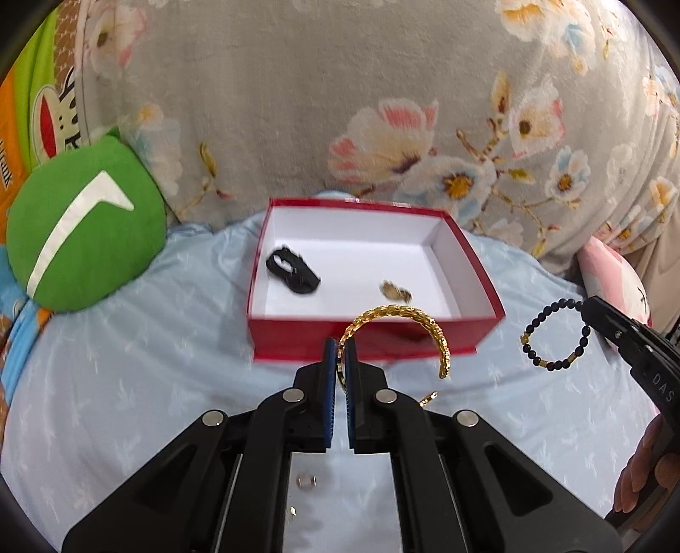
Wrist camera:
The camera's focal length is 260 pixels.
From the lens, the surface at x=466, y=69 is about 11 inches away.
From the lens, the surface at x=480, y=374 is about 13 inches away.
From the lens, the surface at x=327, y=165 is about 17 inches away.
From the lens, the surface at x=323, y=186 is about 18 inches away.
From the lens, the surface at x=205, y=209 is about 18 inches away.
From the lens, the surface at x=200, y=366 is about 11 inches away.
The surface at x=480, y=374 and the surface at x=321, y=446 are 14 inches apart.
